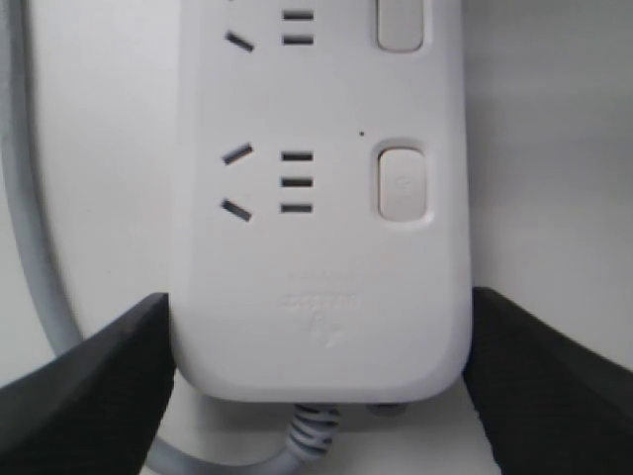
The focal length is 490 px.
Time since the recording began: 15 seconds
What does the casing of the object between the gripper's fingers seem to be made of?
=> It seems to be made of smooth, hard plastic.
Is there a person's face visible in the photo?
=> No, there isn't.
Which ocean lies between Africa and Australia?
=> The Indian Ocean
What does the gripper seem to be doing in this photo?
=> It seems to be gripping or lining up with one end of a power strip.
need distance the spot at pixel (583, 61) to the spot at pixel (284, 451)
Give it in centimeters. A rough figure will do. Digits only.
=> 14
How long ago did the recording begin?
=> 15 seconds ago
